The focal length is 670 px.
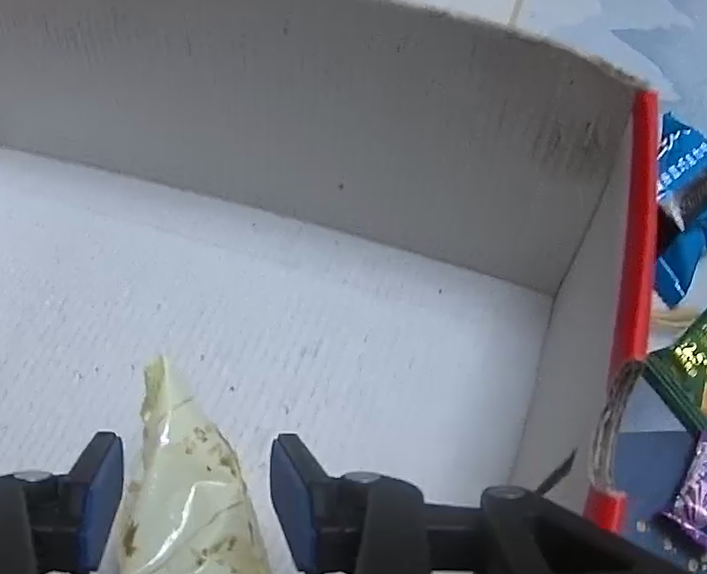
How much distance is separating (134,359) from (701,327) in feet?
0.735

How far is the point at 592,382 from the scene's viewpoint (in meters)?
0.151

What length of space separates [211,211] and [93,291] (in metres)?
0.061

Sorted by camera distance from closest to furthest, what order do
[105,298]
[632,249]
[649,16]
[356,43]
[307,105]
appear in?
[632,249], [356,43], [307,105], [105,298], [649,16]

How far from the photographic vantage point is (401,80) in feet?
0.677

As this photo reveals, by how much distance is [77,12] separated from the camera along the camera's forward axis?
0.218 m

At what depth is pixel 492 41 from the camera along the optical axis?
18.5 centimetres

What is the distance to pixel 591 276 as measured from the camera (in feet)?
0.643

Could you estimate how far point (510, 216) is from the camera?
0.235 metres

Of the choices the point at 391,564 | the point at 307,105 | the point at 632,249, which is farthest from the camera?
the point at 307,105

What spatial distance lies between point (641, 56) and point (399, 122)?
0.765ft

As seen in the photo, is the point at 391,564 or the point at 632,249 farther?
the point at 632,249

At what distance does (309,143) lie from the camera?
0.240 meters

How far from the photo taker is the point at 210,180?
27.2 centimetres

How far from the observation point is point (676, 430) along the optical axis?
0.233 metres

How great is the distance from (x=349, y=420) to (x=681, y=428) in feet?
0.431

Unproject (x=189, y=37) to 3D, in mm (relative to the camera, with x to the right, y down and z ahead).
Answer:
(-54, -88, 216)

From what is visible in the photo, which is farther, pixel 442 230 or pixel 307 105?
pixel 442 230

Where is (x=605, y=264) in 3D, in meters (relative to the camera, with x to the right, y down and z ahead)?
(0.070, -0.006, 0.175)

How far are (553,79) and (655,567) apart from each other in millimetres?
151

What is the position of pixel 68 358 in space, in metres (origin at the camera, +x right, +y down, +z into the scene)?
(-0.107, 0.028, 0.234)

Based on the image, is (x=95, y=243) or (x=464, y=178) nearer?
(x=464, y=178)

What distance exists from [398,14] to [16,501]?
167 mm
